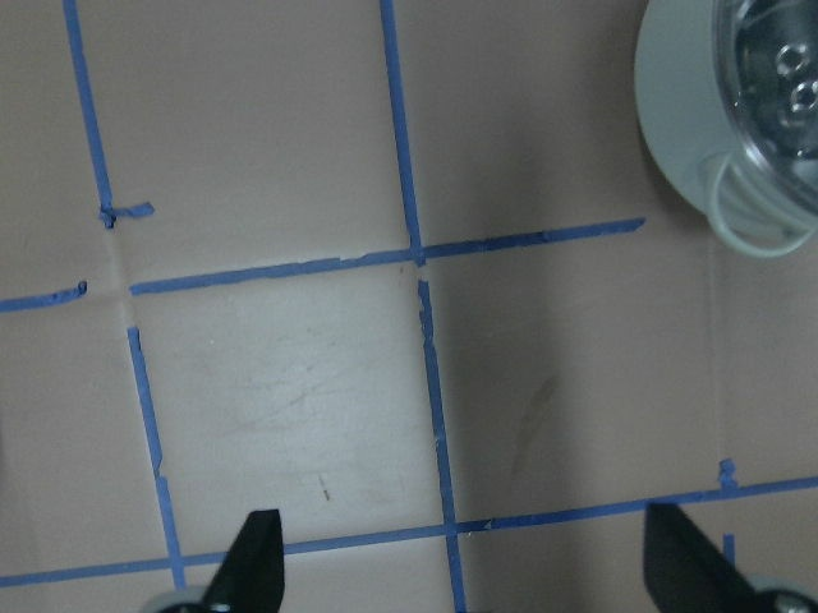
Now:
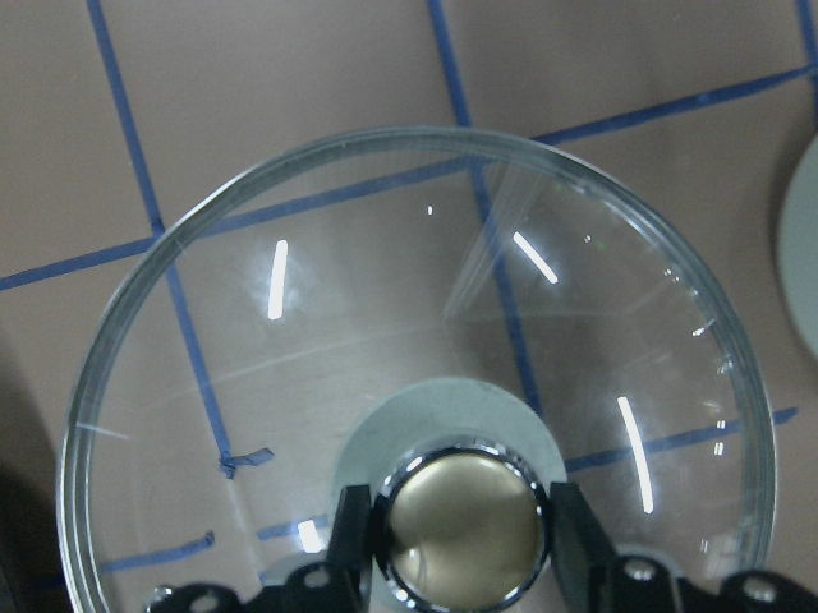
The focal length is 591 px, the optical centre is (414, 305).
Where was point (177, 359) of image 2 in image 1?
[65, 100]
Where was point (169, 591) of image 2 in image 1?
on the gripper
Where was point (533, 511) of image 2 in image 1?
moved
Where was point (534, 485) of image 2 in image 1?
moved
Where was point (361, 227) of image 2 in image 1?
out of view
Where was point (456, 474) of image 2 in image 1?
out of view
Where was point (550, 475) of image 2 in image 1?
moved
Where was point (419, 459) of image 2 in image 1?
moved
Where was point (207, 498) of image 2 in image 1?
[83, 247]
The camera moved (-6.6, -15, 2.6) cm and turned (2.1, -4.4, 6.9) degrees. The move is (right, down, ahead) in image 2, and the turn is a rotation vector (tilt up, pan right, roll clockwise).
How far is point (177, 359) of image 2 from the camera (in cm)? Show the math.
In image 1: (65, 100)
Lens distortion: small
Corrected for the turn = (65, 100) rotated by (-2.1, 4.4, -6.9) degrees = (107, 170)
Parallax in y = 170 − 359 = -189 px
Pixels from centre = 170 − 305 = -135 px
Depth = (focal length × move down − pixels from centre × move ahead) ÷ parallax = (591 × (-15) − (-135) × 2.6) ÷ (-189) = (-8865 − (-351)) ÷ (-189) = -8514 ÷ (-189) = 45.0 cm
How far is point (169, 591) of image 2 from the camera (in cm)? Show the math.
In image 1: it moves with the camera, so can't triangulate
Estimated depth ≈ 10.7 cm
